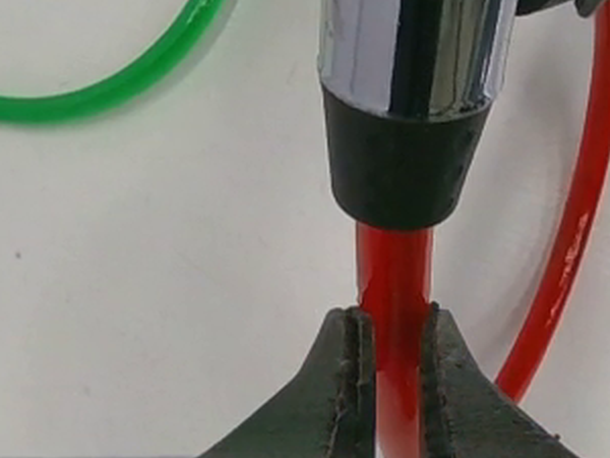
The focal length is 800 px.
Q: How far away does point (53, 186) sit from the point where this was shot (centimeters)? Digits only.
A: 38.3
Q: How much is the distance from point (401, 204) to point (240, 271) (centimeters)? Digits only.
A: 24.3
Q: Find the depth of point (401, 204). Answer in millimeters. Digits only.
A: 117
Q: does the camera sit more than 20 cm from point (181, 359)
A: Yes.
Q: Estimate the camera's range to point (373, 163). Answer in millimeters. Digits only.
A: 111
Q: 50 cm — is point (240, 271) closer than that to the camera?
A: Yes.
